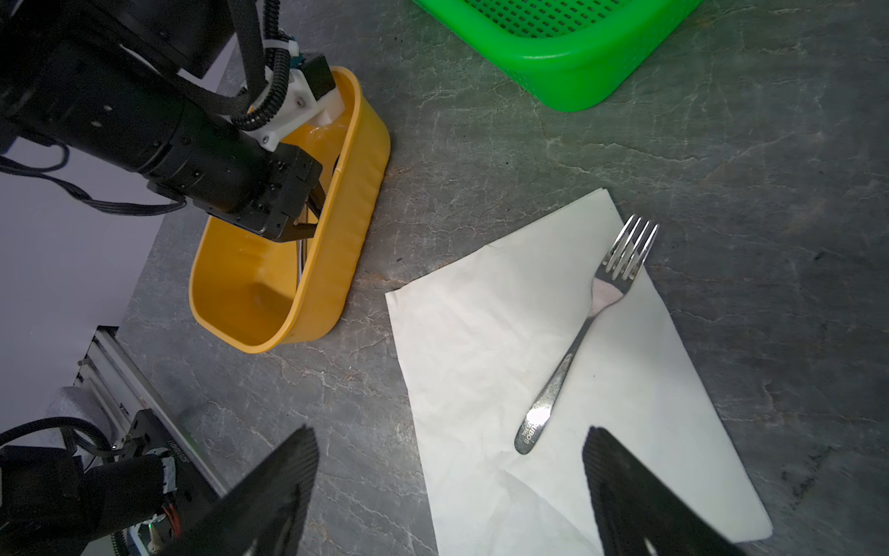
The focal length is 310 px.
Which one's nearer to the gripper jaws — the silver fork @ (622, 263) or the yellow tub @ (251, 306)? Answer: The silver fork
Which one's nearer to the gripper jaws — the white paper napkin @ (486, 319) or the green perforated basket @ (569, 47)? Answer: The white paper napkin
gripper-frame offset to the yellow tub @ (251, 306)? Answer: Left by 8.3 inches, down by 3.9 inches, forward by 8.9 inches
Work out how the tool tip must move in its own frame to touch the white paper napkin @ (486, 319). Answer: Right by 1.2 inches, down by 2.1 inches, forward by 5.4 inches
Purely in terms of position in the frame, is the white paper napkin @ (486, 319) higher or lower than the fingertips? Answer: Higher
